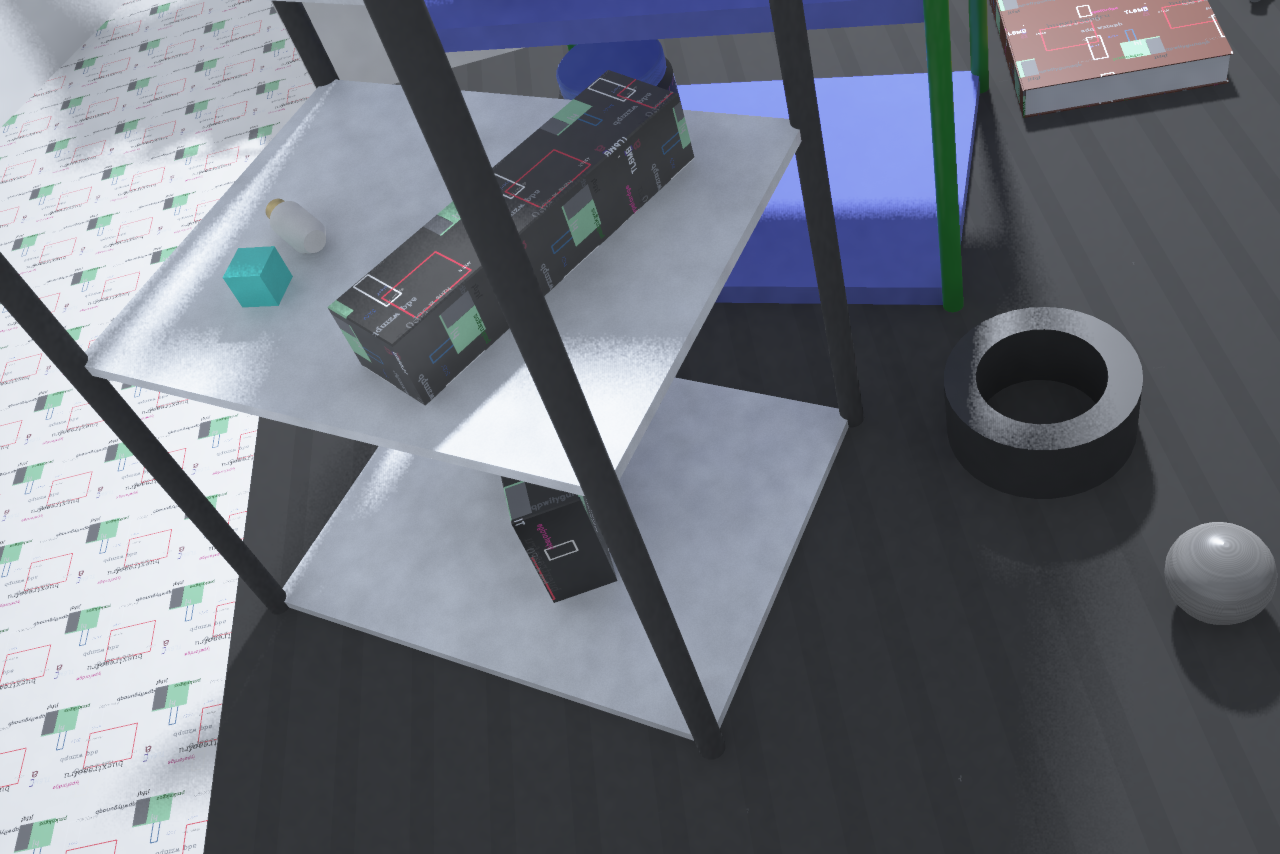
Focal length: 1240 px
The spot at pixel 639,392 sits 54.4 cm from the camera.
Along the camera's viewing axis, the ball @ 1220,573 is 63.5 cm out.
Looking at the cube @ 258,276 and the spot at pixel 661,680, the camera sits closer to the cube @ 258,276.
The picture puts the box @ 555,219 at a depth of 58.1 cm.
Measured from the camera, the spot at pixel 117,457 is 207.5 cm away.
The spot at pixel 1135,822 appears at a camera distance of 61.6 cm.
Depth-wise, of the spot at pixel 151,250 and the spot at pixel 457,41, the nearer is the spot at pixel 457,41.
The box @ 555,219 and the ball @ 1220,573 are 38.3 cm apart.
